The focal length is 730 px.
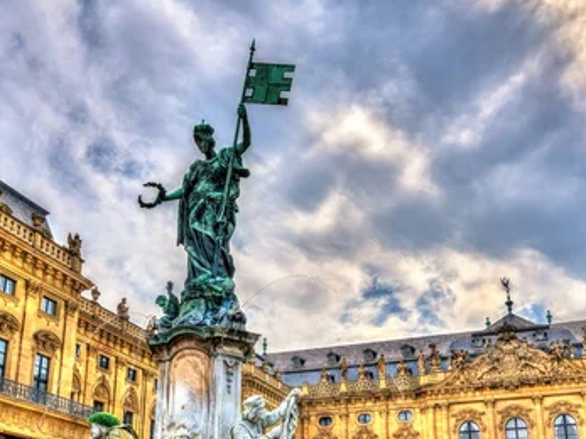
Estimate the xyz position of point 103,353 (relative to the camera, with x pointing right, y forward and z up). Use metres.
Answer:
(-9.96, 38.21, -7.08)

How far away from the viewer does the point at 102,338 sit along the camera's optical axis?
3795 centimetres

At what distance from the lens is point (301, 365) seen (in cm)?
6622

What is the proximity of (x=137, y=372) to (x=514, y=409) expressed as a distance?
2802 centimetres

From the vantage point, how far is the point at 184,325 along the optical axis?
12.5 meters

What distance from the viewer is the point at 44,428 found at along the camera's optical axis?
1179 inches

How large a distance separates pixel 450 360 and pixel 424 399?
14.0ft

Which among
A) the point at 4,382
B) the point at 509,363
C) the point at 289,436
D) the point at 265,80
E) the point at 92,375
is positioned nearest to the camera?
the point at 289,436

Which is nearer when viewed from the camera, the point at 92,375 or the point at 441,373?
the point at 92,375

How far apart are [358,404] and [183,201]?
153 feet

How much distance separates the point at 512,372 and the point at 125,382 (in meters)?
28.9

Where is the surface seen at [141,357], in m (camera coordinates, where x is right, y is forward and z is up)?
(-8.61, 41.06, -7.81)

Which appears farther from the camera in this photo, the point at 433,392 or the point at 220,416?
the point at 433,392

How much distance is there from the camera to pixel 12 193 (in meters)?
34.3

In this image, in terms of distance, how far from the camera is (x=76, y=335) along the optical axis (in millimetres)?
35954

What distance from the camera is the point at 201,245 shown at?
13.8m

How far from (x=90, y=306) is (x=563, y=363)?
111 ft

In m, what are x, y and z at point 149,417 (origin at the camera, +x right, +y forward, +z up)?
(-8.16, 40.98, -11.28)

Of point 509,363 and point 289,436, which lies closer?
point 289,436

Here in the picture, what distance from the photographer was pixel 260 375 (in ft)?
169

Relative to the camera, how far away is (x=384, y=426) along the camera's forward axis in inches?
2218

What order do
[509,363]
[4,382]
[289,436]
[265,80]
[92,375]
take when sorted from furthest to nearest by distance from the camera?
1. [509,363]
2. [92,375]
3. [4,382]
4. [265,80]
5. [289,436]

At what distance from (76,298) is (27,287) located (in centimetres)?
353
